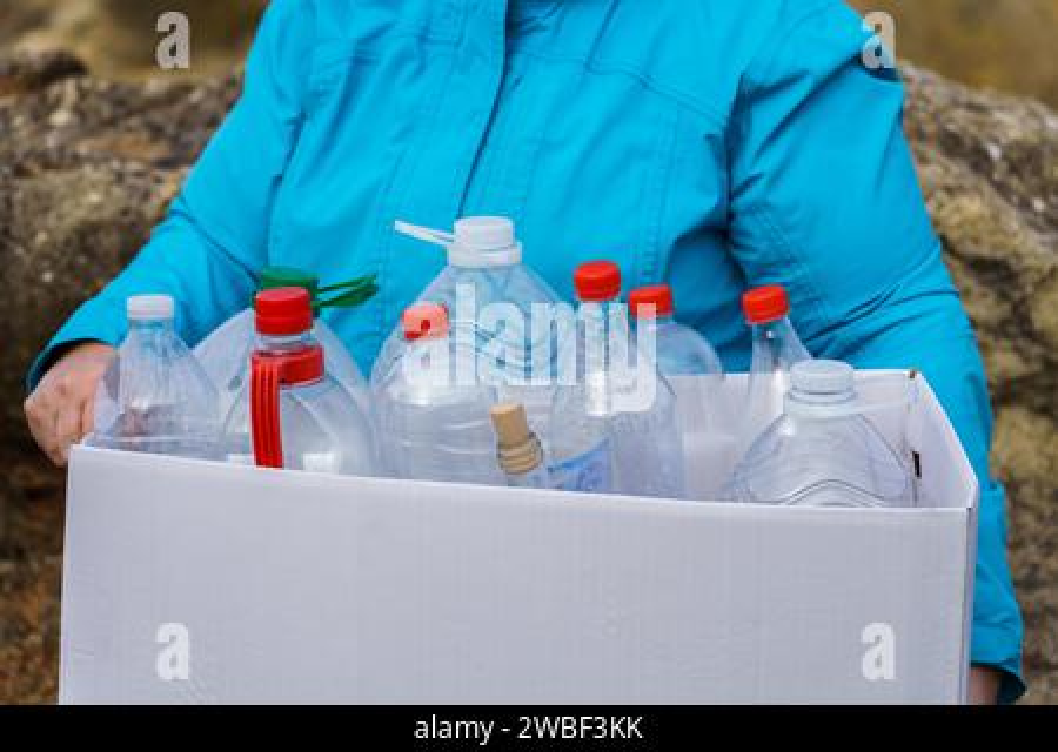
How far into the scene is the white bottle cap at (473, 240), counting from the camera?
1.73 m
The bottle with green cap at (243, 337) vs the white cardboard box, which is nearer the lens?
the white cardboard box
From this vantage point, how far off is the large water jug at (492, 311)?
1.76 m
Depth reading at pixel (229, 522)?
1.59 m
